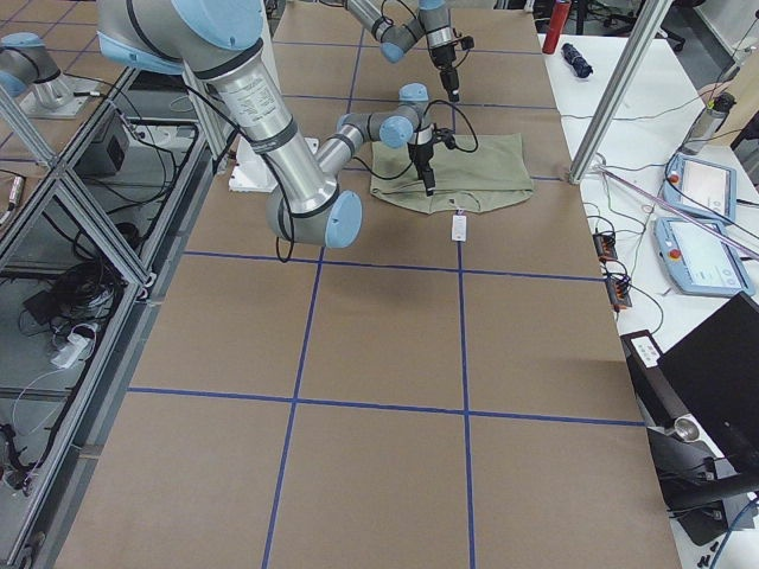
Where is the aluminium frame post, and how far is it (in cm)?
(650, 21), 102.4 cm
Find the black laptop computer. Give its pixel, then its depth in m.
(708, 372), 0.883 m
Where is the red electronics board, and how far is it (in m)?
(604, 243), 1.375 m
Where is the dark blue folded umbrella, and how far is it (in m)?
(572, 55), 2.039 m
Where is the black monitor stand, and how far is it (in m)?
(695, 485), 0.973 m
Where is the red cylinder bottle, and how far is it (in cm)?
(559, 18), 197.9 cm
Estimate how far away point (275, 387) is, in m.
1.037
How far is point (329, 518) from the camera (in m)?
0.882
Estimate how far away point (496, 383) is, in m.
1.046
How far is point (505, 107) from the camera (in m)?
1.692
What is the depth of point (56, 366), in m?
1.840
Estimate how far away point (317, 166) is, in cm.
81.3
